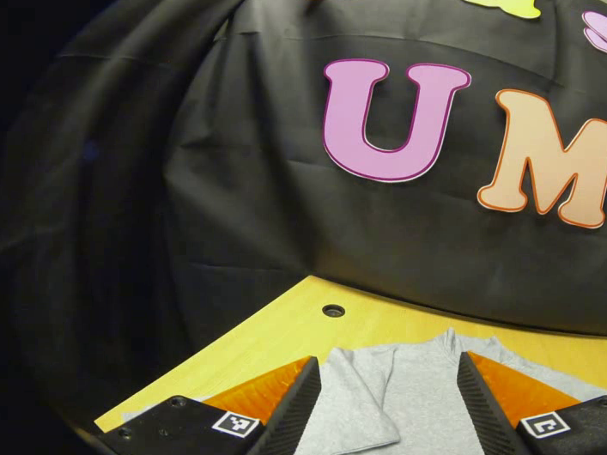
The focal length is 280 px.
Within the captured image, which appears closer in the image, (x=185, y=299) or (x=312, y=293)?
(x=312, y=293)

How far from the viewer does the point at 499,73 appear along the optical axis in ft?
1.222

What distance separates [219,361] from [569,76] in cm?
95.6

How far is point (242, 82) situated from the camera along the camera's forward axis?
610mm

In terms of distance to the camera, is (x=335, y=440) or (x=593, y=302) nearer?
(x=335, y=440)

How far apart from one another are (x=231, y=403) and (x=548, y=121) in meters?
0.660

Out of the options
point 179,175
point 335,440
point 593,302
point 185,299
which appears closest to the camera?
point 335,440

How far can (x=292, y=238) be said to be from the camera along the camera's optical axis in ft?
2.304

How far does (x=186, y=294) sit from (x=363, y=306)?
535mm

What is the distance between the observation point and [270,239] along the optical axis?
71.1cm

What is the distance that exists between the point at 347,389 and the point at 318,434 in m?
0.104

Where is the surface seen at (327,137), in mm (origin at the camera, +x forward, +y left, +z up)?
(585, -43, 226)

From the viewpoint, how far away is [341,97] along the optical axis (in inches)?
21.36

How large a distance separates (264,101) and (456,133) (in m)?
0.457

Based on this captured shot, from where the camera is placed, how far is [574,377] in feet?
0.799

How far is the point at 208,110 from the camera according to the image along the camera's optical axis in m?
0.636

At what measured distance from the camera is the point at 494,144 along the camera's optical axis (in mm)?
420

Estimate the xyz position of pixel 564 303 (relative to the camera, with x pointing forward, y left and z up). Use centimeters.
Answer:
(38.6, -57.2, -20.0)

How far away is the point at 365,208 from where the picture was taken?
1.932 ft

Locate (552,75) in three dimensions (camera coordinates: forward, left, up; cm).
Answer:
(31.5, -48.2, 40.1)

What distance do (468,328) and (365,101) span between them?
61.4 cm

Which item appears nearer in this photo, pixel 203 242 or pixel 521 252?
pixel 521 252

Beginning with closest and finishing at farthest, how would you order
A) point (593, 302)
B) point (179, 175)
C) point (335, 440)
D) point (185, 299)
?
point (335, 440) < point (593, 302) < point (179, 175) < point (185, 299)
